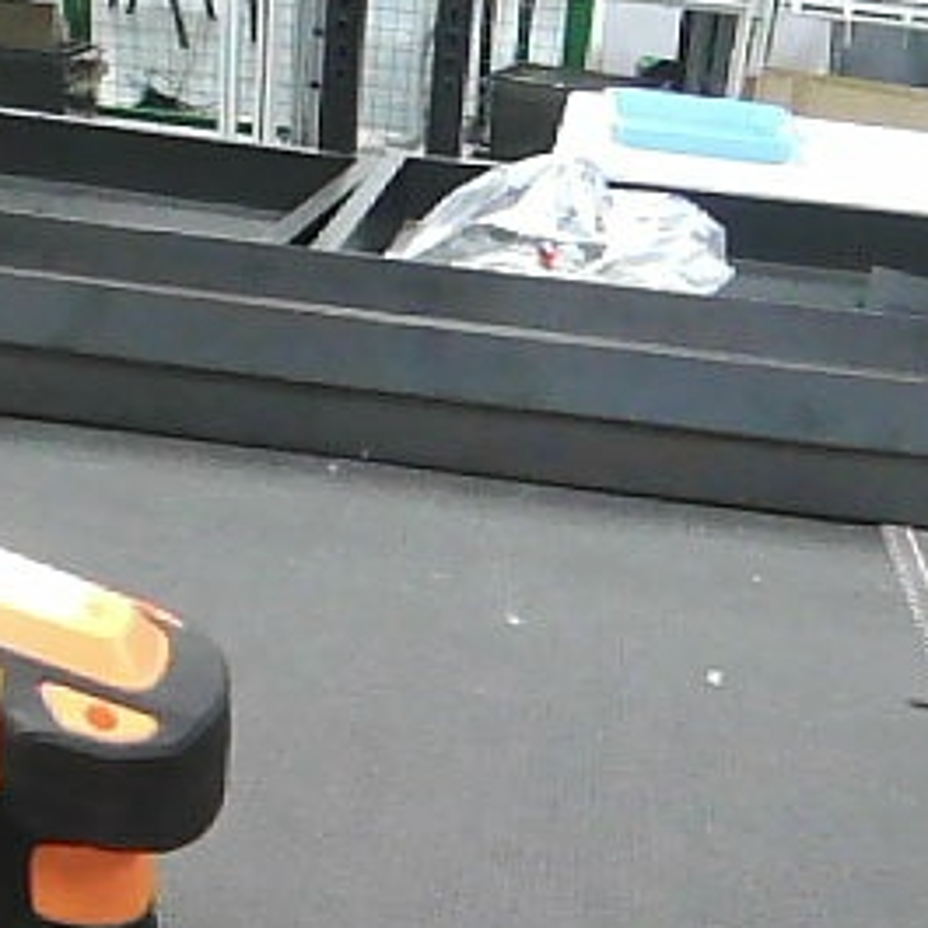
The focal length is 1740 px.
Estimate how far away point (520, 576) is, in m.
0.808
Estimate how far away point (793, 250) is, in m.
1.844
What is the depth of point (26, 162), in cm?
181.7
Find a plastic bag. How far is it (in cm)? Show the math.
Pixel: (544, 215)
Endpoints: (441, 205), (723, 235)
Size in the image = √((723 − 441)² + (235 − 205)²) = 284 px
Physical size ≈ 27.0 cm
Distance = focal length × physical size / size in the image = 1740 × 27.0 / 284 = 165.4 cm
